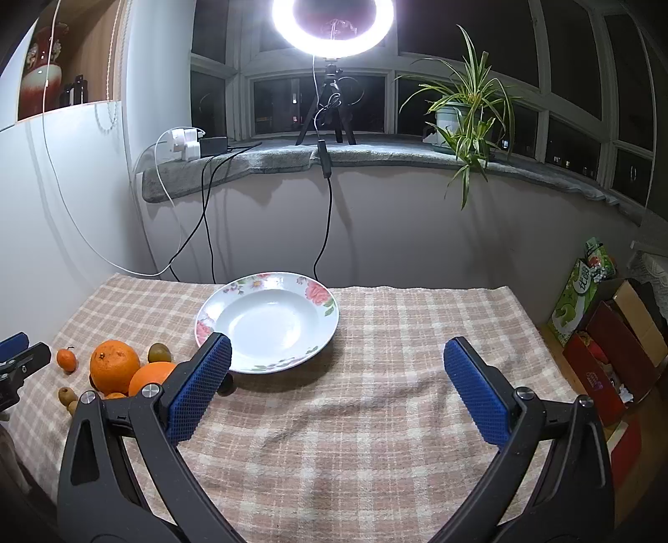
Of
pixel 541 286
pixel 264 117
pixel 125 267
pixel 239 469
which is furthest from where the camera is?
pixel 264 117

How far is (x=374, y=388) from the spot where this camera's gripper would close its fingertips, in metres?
0.146

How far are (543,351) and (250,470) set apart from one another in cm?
36.9

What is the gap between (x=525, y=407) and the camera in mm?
53

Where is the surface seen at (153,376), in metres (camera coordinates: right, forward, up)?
(-0.167, 0.175, -0.104)

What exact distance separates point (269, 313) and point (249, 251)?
253 mm

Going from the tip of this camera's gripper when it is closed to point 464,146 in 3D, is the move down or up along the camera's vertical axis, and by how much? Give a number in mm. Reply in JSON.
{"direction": "up", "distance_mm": 212}

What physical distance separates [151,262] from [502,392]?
762 millimetres

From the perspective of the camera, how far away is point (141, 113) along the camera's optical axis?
1.408 ft

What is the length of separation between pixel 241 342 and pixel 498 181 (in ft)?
1.757

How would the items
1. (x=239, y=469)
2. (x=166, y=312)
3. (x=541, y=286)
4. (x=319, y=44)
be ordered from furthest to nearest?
(x=541, y=286)
(x=319, y=44)
(x=166, y=312)
(x=239, y=469)

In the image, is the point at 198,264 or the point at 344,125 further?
the point at 198,264

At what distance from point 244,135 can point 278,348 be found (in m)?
1.138

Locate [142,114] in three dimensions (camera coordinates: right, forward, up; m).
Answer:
(-0.493, 0.434, 0.380)

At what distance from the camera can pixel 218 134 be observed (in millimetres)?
1014

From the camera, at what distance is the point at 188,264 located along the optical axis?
1.887 ft

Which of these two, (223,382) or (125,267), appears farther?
(125,267)

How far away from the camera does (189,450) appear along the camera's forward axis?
0.163 m

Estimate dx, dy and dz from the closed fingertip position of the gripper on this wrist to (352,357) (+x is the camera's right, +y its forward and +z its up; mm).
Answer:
(18, 152, -71)

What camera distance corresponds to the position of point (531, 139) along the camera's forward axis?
3.155 ft

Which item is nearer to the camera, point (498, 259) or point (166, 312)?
point (166, 312)

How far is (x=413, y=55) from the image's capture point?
0.850 m

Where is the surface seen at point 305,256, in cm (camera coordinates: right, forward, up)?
(-6.4, 54.4, 1.4)

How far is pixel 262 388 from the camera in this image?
0.792ft

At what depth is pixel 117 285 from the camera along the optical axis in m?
0.380

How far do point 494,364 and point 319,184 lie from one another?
1.341 feet

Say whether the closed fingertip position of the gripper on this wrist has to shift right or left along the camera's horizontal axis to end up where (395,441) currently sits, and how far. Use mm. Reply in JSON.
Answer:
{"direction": "right", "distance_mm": 53}
